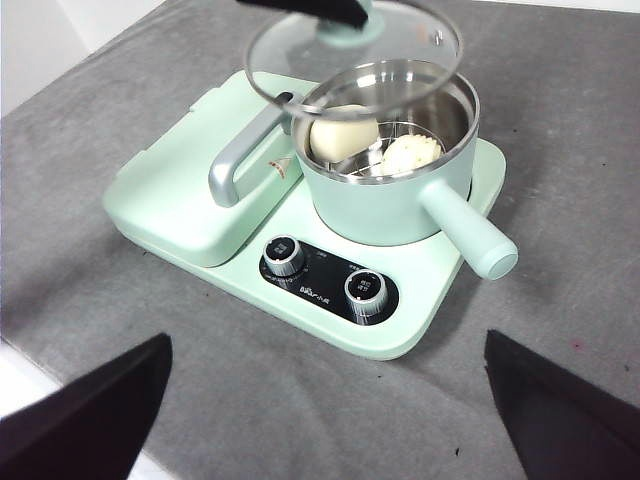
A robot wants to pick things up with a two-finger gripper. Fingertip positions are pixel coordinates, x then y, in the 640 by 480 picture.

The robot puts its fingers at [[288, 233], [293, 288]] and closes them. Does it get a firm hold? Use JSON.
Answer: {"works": false, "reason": "blocked"}

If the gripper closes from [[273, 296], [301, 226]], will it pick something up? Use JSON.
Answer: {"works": false, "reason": "blocked"}

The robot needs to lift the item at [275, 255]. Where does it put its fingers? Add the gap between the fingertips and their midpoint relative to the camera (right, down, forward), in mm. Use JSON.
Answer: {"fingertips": [[278, 229], [298, 293]], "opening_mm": 77, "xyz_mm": [-36, 19, 402]}

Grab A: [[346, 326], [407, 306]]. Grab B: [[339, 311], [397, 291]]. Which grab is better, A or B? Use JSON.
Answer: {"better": "B", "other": "slips"}

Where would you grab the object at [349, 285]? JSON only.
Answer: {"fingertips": [[333, 301], [400, 289]]}

